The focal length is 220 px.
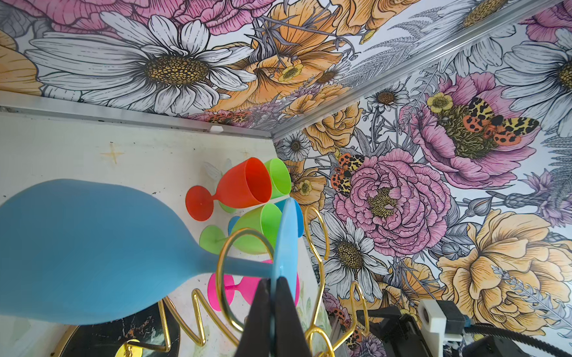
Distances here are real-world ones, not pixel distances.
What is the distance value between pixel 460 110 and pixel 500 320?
58.4 cm

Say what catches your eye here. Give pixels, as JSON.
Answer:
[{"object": "blue wine glass", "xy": [81, 249]}]

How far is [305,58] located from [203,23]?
247 millimetres

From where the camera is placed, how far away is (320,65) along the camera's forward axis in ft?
1.740

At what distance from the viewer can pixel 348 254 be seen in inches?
34.17

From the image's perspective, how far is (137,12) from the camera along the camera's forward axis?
0.798 ft

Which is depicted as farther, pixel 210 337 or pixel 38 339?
pixel 210 337

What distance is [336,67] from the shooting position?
0.569m

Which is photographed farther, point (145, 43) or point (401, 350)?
point (145, 43)

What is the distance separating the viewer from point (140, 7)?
0.239 meters

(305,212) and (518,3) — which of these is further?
(305,212)

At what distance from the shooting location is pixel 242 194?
0.383 metres

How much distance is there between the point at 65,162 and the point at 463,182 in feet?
3.078

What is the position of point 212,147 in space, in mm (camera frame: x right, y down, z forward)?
(-195, -78, 564)

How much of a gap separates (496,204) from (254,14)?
79.4 centimetres

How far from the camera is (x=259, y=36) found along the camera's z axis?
14.01 inches

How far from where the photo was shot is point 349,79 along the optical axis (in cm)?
68.2

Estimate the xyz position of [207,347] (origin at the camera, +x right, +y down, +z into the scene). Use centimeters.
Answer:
(-14.4, 28.7, 40.6)
